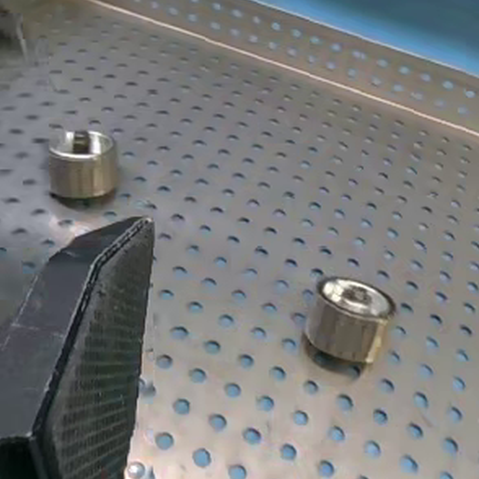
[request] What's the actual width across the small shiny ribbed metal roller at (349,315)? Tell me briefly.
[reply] Around 31 millimeters, I'd say.
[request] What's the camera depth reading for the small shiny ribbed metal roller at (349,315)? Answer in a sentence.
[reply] That's 263 millimeters.
